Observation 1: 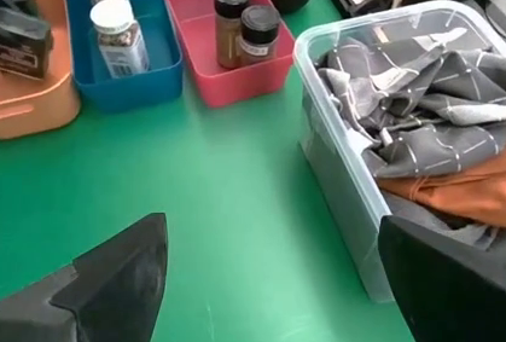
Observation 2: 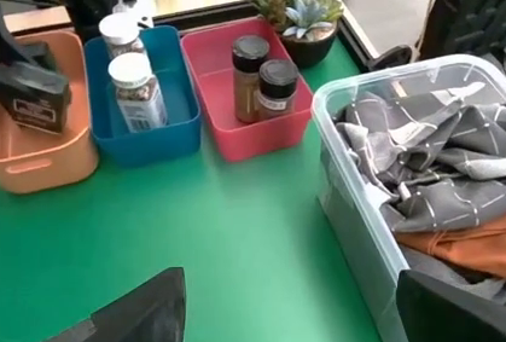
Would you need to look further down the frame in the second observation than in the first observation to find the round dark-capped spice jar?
Yes
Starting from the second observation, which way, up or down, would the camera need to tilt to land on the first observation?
Down
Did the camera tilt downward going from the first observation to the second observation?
No
